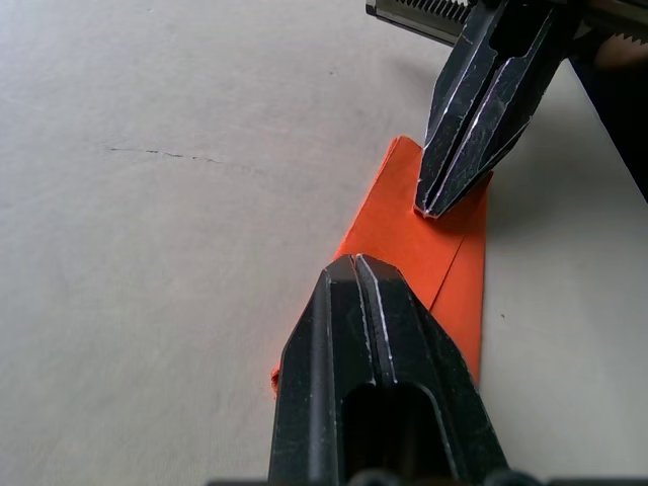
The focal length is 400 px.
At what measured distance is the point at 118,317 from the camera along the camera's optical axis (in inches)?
3.39

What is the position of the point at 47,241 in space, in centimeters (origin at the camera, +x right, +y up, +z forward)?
(-6.5, 0.0, 9.2)

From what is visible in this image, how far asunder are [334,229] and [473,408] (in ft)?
0.213

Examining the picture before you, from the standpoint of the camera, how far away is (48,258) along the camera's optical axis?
9.0 cm

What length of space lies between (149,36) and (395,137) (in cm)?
9.8

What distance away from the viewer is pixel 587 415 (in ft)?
0.320

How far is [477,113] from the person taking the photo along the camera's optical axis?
0.379ft

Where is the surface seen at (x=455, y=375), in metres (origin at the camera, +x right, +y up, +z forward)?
(0.020, -0.021, 0.062)

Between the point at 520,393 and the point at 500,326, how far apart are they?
18 mm

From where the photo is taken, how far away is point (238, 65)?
0.482 feet

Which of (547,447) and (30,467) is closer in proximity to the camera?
(30,467)

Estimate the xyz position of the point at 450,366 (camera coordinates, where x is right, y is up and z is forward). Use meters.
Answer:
(0.020, -0.020, 0.063)

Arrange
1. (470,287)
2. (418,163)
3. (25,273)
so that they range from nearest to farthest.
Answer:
(25,273) → (470,287) → (418,163)

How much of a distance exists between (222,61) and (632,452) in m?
0.170

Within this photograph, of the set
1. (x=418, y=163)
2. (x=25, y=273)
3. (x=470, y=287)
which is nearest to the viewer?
(x=25, y=273)

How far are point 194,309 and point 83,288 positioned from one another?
0.025 meters

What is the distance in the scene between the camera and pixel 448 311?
104 millimetres

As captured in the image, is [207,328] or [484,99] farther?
[484,99]

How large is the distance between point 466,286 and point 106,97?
122 millimetres

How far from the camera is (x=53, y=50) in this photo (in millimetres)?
130

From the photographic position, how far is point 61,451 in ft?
0.231

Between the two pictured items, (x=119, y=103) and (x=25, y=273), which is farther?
(x=119, y=103)

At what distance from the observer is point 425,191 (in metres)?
0.119
